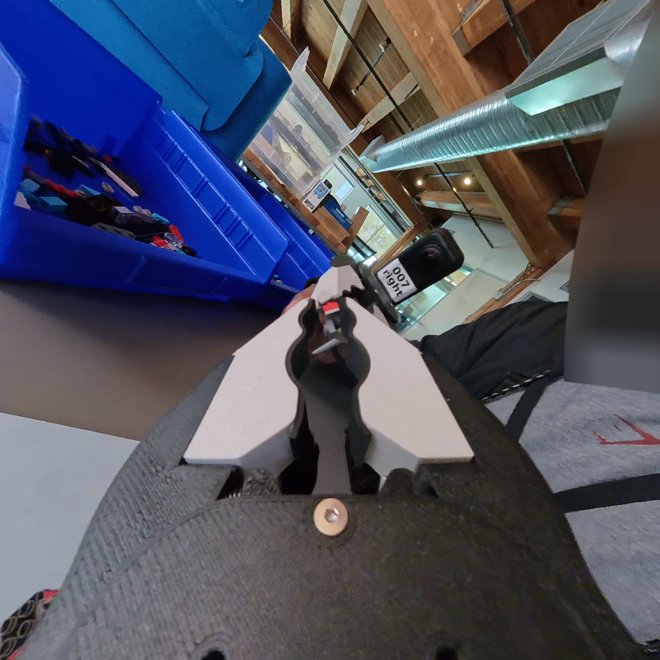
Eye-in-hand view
depth of the spot at pixel <67, 208> = 9 in.
distance the spot at pixel <617, 492> to the spot at pixel <351, 283> = 10 in.
distance camera to the spot at pixel <3, 458> = 4 in.
the spot at pixel <545, 318> distance from viewpoint = 14 in.
closer to camera (the spot at pixel <617, 492> vs the spot at pixel <566, 10>) = The spot at pixel <617, 492>.
range to the spot at pixel <595, 482> = 9 in.
